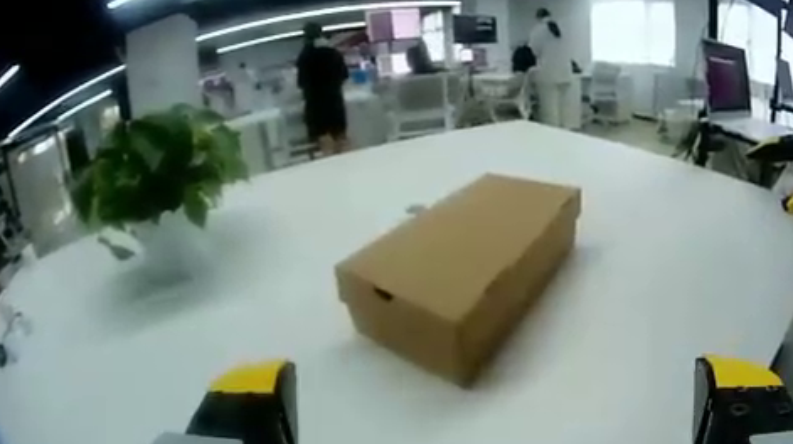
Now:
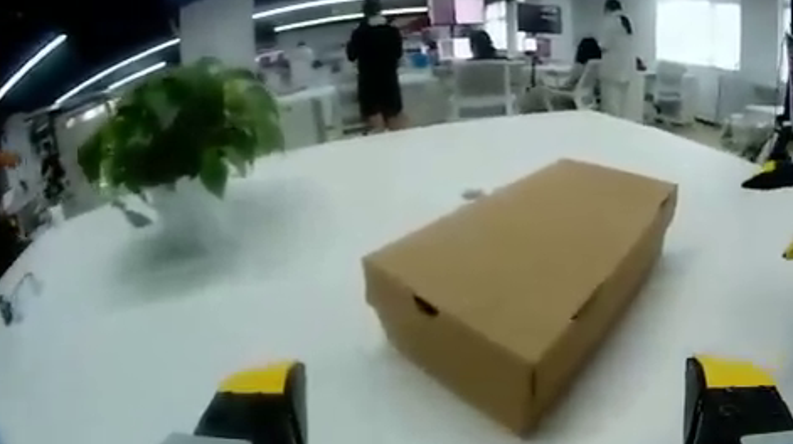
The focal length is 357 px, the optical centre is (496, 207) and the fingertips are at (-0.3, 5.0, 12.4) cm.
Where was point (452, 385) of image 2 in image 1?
[408, 356]
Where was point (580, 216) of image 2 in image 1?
[495, 220]
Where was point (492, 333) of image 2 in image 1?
[431, 306]
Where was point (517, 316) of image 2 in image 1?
[448, 292]
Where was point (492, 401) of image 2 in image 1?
[437, 362]
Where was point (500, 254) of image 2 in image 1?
[435, 254]
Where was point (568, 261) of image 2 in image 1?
[484, 254]
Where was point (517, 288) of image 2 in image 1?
[447, 276]
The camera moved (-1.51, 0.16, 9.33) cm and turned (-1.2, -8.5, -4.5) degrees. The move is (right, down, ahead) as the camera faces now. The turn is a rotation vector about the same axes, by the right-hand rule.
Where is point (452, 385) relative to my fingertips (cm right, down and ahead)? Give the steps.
In image 1: (408, 356)
Lens distortion: significant, but it mostly cancels in the depth
With the camera's turn undone = (408, 356) rotated by (1.2, 8.5, 4.5) degrees = (452, 338)
Shift in y = 338 − 385 = -47 px
Pixels from centre = 338 − 207 = 131 px
Depth = (focal length × move down − pixels from centre × move ahead) / shift = (357 × 0.16 − 131 × 9.33) / (-47) = (57.12 − 1222.23) / (-47) = -1165.11 / (-47) = 24.8 cm
Right of the camera ≈ -3.4 cm
Down from the camera ≈ 13.7 cm
Offset = (right, down, depth) − fingertips = (-3.4, 13.7, 24.8) − (-0.3, 5.0, 12.4) = (-3.1, 8.7, 12.4) cm
Between the fingers? no
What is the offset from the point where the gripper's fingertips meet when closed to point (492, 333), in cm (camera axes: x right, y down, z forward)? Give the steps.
In image 1: (431, 306)
Lens distortion: small
With the camera's turn undone = (431, 306) rotated by (1.2, 8.5, 4.5) degrees = (478, 293)
Shift in y = 293 − 333 = -40 px
Pixels from centre = 293 − 207 = 86 px
Depth = (focal length × move down − pixels from centre × move ahead) / shift = (357 × 0.16 − 86 × 9.33) / (-40) = (57.12 − 802.38) / (-40) = -745.26 / (-40) = 18.6 cm
Right of the camera ≈ -0.2 cm
Down from the camera ≈ 6.9 cm
Offset = (right, down, depth) − fingertips = (-0.2, 6.9, 18.6) − (-0.3, 5.0, 12.4) = (0.1, 1.9, 6.2) cm
Between the fingers? no
